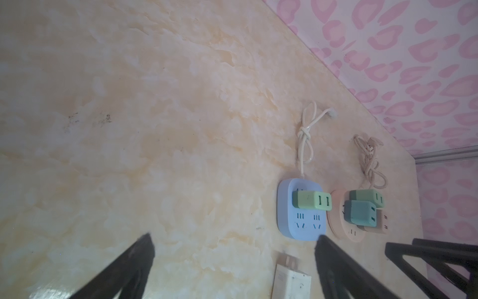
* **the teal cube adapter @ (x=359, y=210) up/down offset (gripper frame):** down by 159 millimetres
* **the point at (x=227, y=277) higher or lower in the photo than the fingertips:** lower
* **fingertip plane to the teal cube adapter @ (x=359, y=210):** 179 millimetres
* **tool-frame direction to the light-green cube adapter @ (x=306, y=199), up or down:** down
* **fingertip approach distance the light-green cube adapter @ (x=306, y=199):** 138 millimetres
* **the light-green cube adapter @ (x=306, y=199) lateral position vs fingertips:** right by 118 millimetres
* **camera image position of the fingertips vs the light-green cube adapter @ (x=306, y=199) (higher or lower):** lower
